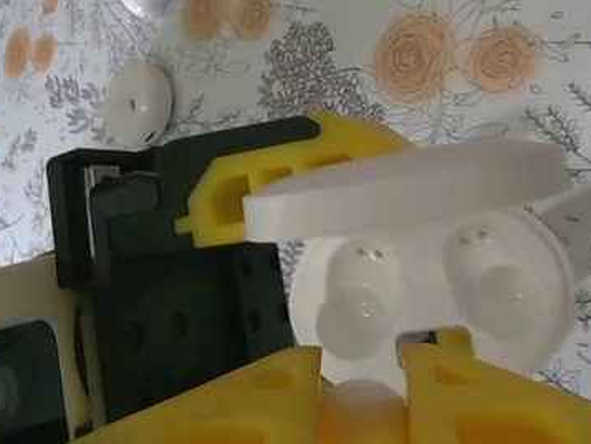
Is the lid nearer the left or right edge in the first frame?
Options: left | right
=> right
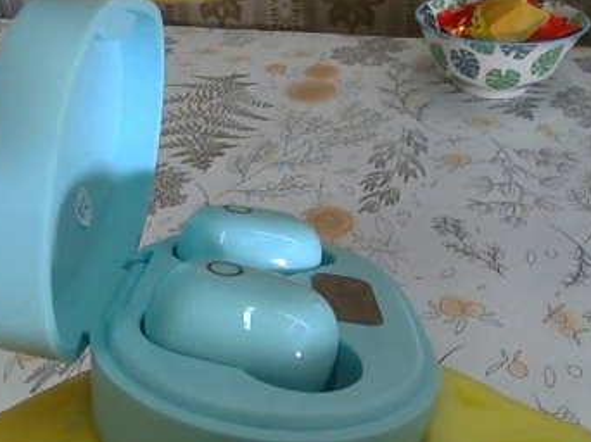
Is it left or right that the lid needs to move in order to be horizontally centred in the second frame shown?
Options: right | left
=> right
